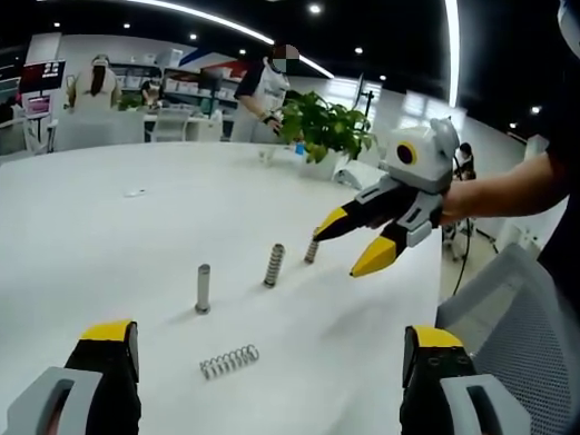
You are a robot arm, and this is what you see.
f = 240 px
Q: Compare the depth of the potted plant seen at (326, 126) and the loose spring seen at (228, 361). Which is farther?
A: the potted plant
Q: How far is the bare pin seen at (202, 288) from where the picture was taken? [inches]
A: 8.0 in
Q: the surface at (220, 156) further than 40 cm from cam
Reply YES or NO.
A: YES
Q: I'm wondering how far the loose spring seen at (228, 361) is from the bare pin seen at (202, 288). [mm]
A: 72 mm
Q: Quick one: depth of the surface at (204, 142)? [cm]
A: 116.5 cm
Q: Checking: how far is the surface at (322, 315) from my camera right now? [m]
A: 0.256 m
